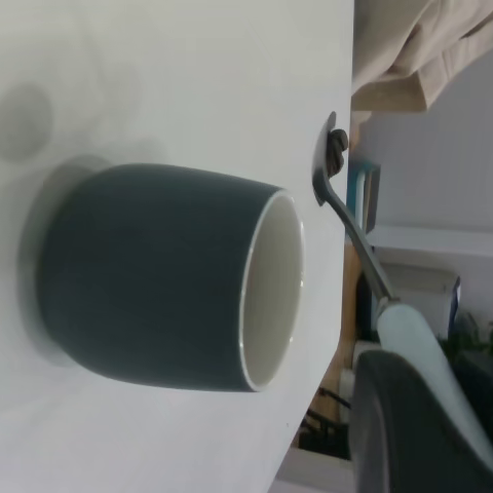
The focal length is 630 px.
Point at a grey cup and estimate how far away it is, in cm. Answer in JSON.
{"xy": [164, 277], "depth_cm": 23.1}
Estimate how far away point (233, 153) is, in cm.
44.5
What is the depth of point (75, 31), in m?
0.269
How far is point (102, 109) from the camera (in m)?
0.293
